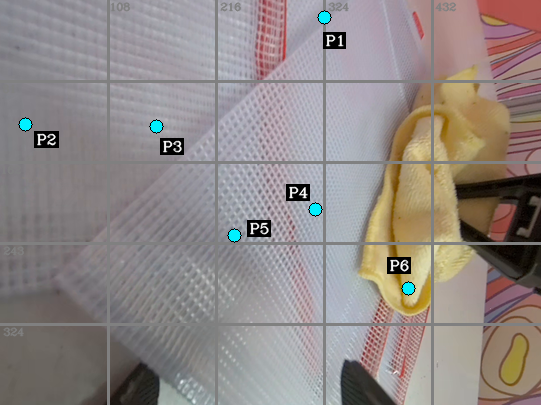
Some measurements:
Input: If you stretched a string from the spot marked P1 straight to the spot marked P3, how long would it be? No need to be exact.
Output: 12cm.
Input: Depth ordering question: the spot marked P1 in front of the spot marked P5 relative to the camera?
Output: Nope.
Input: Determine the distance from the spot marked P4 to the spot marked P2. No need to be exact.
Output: 12cm.
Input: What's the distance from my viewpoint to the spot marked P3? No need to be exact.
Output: 9cm.
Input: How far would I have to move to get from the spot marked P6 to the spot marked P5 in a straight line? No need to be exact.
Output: 15cm.
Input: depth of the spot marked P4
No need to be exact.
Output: 16cm.
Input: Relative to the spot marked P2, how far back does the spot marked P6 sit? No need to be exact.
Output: 14cm.
